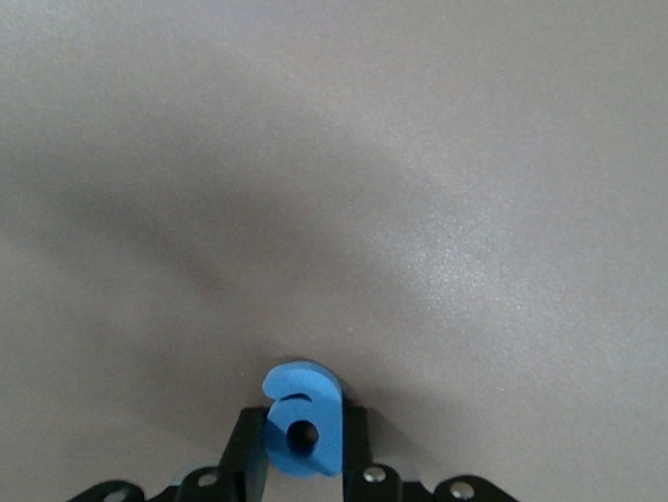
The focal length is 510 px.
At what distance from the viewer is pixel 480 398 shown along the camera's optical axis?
6.20 inches

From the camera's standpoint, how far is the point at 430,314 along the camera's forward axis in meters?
0.156

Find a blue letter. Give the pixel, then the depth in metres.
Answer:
(303,392), 0.148 metres

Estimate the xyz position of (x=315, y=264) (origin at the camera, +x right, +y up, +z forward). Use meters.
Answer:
(-0.006, -0.004, 0.154)

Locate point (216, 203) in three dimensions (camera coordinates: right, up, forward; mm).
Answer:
(-35, 14, 152)

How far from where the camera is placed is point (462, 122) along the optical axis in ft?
0.500

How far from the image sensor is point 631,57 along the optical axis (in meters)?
0.152

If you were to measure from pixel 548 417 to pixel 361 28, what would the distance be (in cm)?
13.1

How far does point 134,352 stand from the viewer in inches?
6.05

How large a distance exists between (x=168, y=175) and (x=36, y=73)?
1.90 inches

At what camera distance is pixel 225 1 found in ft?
0.487

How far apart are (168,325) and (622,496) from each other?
15.1 cm

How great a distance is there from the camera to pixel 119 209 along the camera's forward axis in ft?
0.496

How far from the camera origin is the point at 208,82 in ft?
0.491

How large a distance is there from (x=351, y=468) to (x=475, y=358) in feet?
0.181
